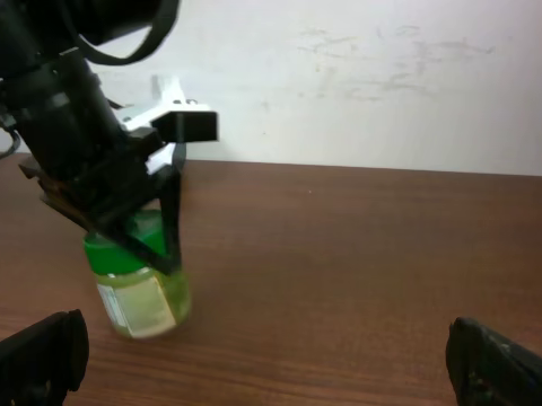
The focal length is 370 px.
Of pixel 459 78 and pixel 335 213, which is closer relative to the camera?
pixel 335 213

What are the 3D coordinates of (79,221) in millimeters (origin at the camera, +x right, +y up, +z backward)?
(-118, -11, -221)

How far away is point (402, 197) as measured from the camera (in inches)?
20.87

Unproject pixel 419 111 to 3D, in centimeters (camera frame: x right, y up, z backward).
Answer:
(23.0, 14.3, -57.4)

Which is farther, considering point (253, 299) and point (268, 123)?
point (268, 123)

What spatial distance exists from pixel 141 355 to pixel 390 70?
50.1 cm

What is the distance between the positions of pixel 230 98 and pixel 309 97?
128mm

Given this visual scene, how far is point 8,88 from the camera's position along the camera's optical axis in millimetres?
188

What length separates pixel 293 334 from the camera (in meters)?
0.313

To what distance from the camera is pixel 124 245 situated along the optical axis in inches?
9.02

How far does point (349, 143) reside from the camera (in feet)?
2.005

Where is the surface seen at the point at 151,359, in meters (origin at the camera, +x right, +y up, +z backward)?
(-0.096, -0.125, -0.290)

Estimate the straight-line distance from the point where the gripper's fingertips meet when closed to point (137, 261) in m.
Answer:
0.174

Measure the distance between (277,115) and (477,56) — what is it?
30.1cm

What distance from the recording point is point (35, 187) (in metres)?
0.556

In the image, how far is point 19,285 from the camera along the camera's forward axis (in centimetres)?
36.3

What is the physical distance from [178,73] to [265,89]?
0.473ft

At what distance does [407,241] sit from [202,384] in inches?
11.12

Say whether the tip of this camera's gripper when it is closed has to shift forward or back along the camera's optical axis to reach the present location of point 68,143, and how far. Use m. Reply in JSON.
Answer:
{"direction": "forward", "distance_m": 0.112}

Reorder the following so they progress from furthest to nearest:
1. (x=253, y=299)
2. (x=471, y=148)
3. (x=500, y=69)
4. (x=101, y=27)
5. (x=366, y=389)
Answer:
(x=471, y=148)
(x=500, y=69)
(x=253, y=299)
(x=366, y=389)
(x=101, y=27)

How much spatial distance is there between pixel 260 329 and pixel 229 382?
0.055m

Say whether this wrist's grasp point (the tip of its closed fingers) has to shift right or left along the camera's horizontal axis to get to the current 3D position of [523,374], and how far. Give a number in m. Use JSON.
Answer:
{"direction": "right", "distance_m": 0.051}

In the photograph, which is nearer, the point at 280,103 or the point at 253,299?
the point at 253,299

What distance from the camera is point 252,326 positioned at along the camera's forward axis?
320 mm

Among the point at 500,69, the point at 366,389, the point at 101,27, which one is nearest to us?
the point at 101,27

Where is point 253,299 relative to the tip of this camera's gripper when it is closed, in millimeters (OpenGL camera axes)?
(-13, -58, -255)

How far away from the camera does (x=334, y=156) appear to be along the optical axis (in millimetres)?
625
